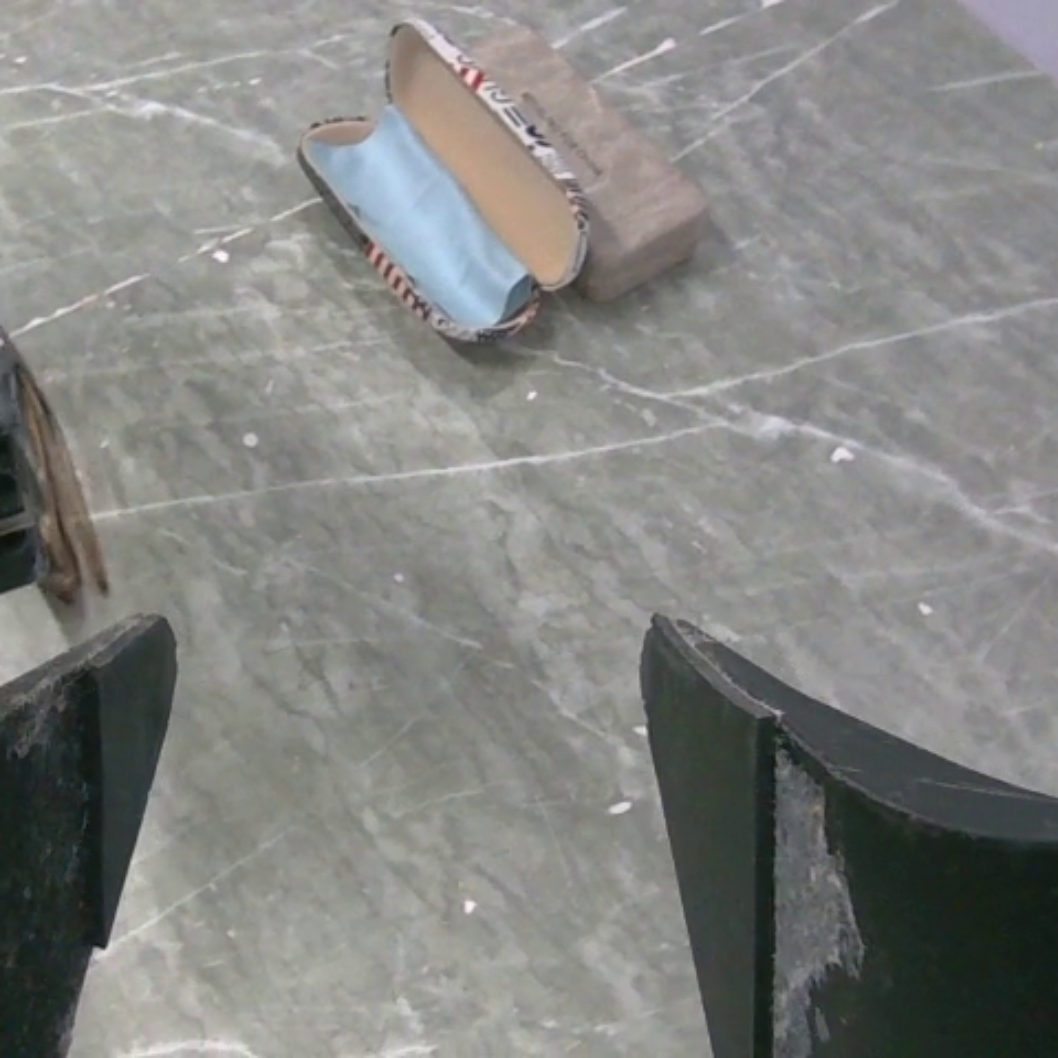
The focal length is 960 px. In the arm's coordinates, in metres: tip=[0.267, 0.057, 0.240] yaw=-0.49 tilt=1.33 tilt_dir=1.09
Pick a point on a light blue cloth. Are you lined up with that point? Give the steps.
Light blue cloth: at (395, 186)
Spot straight below the gripper: (446, 850)
Error right in the image ≈ -0.025 m
Error up in the image ≈ 0.317 m
Image right, in the arm's axes = (cos(yaw), sin(yaw)) = (cos(-0.49), sin(-0.49)) = (0.882, -0.471)
Image up, in the arm's axes = (-sin(yaw), cos(yaw)) = (0.471, 0.882)
Move = error right × image right + error up × image up = -0.025 × (0.882, -0.471) + 0.317 × (0.471, 0.882) = (0.127, 0.291) m
New position = tip + move = (0.267, 0.057) + (0.127, 0.291) = (0.394, 0.348) m
Distance to move = √(0.127² + 0.291²) = 0.318 m
Lined up (within 0.02 m)? 0.318 ≥ 0.02, so no
